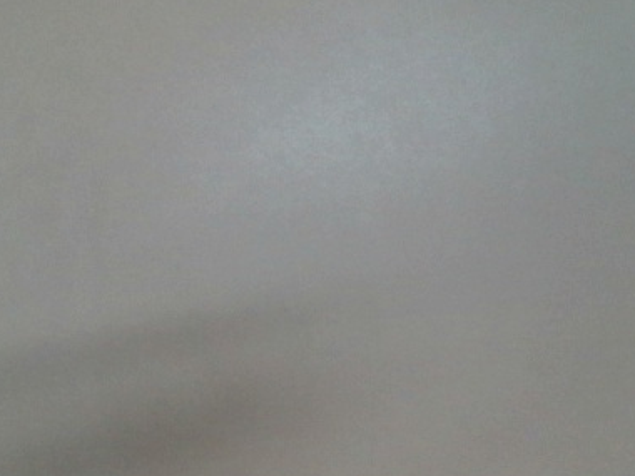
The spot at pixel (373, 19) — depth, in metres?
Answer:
0.636 meters
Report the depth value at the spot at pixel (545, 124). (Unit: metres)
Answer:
0.652 meters
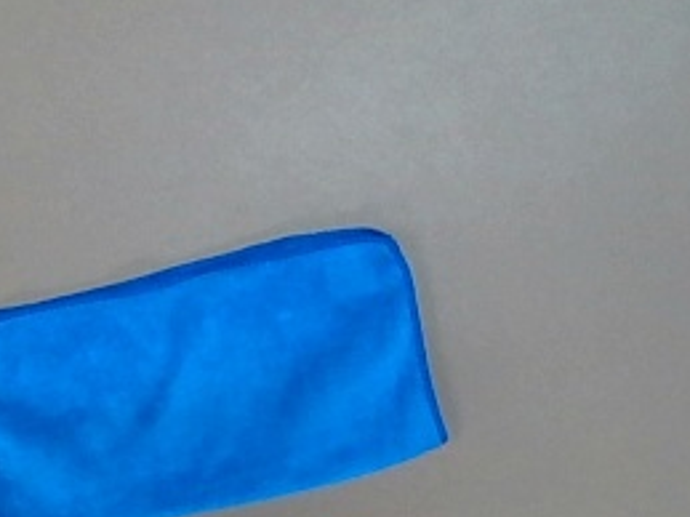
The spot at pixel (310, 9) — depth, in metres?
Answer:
0.634 meters
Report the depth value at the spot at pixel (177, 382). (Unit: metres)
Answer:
0.631 meters
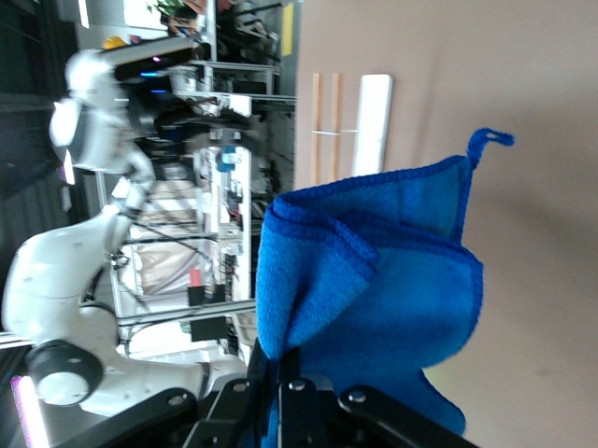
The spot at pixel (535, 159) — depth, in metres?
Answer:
0.453 meters
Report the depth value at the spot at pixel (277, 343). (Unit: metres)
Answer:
0.136 meters
